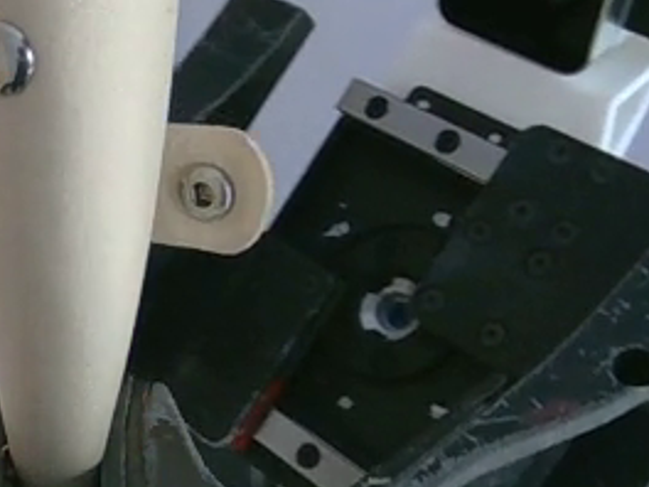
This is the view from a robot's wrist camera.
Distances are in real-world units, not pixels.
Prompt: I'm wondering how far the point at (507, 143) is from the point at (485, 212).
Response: about 2.6 cm

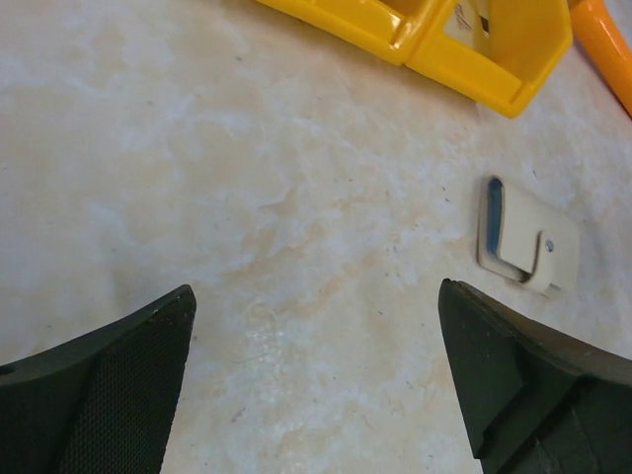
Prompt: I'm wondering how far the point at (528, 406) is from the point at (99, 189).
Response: about 19.7 cm

